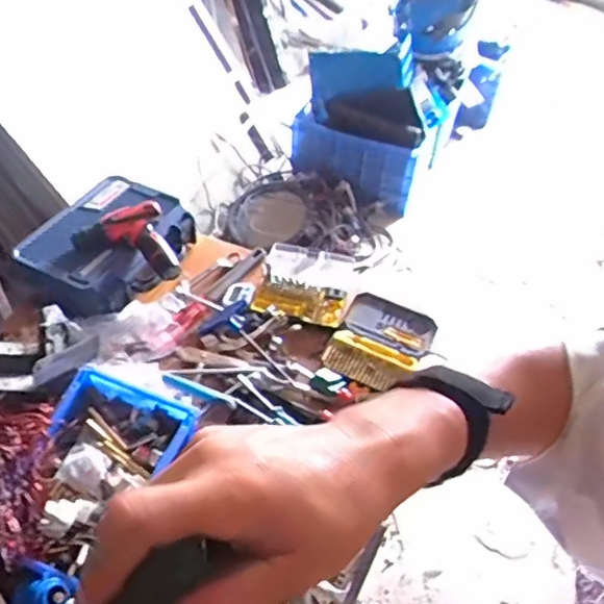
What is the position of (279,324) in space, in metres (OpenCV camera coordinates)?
(-0.047, 0.047, 1.266)

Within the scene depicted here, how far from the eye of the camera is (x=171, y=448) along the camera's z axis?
98.4cm

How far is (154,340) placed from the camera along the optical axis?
1.18 meters

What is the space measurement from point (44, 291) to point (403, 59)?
210.4cm

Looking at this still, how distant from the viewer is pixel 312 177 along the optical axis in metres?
2.68

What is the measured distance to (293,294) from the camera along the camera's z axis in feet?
4.29

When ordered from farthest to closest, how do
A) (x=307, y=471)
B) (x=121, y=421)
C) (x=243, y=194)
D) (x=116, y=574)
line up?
1. (x=243, y=194)
2. (x=121, y=421)
3. (x=307, y=471)
4. (x=116, y=574)

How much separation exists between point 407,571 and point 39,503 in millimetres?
1142

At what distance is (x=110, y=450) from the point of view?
0.97m

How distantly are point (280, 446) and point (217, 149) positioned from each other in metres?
2.73

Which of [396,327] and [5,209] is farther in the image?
[5,209]

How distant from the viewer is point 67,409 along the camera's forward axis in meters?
0.97

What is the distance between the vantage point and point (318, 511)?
0.23 m

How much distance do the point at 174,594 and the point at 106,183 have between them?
1.32 metres

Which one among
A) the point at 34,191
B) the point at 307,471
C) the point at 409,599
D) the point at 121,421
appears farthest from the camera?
the point at 34,191

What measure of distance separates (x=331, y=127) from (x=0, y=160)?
4.889 ft

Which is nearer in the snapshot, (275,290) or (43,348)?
(43,348)

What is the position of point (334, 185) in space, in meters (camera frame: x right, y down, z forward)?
(0.147, -0.521, 2.700)

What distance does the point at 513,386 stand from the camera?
1.196ft

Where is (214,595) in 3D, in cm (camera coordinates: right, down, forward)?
(-3.2, 10.7, 21.9)

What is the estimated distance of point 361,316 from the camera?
51.16 inches

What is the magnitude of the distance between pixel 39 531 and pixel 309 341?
24.66 inches

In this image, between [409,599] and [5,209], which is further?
[5,209]
